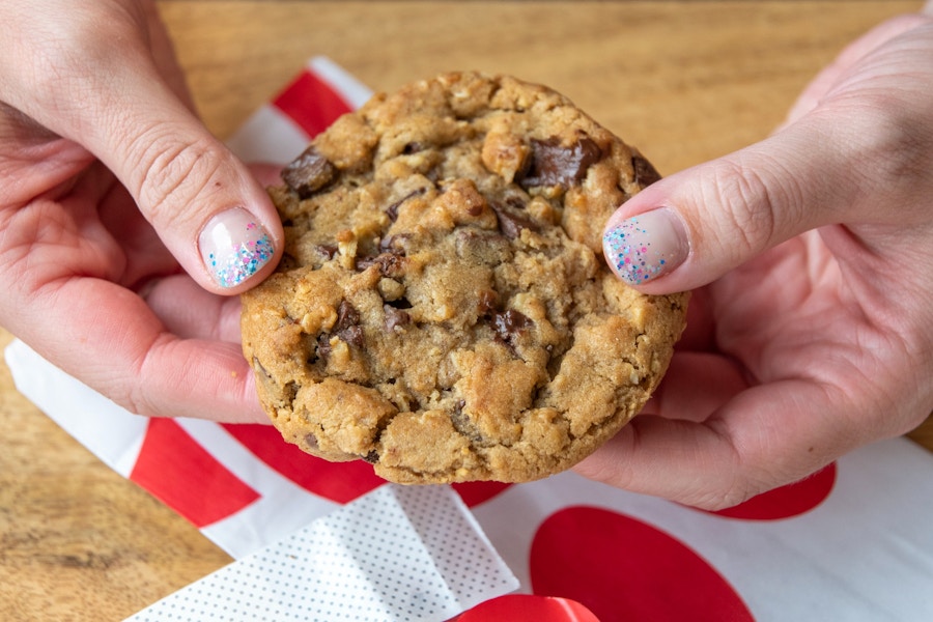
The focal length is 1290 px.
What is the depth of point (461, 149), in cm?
26.9
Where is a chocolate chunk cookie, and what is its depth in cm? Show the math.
Location: (457, 287)
Endpoints: (339, 458), (578, 110)
Size in pixels = √((578 - 339)² + (458 - 110)²) = 422 px
True size ≈ 8.1 cm
Distance = focal length · true size / size in pixels = 1290 · 8.1 / 422 = 24.8 cm
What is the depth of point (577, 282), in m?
0.25
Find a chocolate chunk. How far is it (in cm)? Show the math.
Location: (560, 162)
Endpoints: (518, 179), (600, 149)
Size in pixels = √((600 - 518)² + (179 - 149)²) = 87 px
True size ≈ 1.8 cm
Distance = focal length · true size / size in pixels = 1290 · 1.8 / 87 = 26.7 cm
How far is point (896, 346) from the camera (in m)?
0.28
